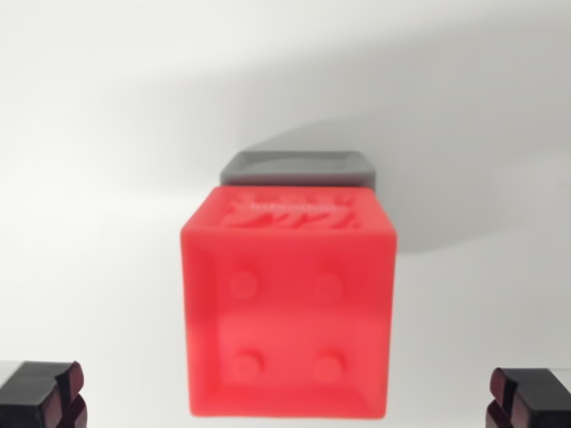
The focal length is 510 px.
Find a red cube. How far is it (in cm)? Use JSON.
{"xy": [290, 264], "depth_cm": 13.0}
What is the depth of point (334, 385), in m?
0.140
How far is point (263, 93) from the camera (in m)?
0.218
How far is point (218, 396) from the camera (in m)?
0.140
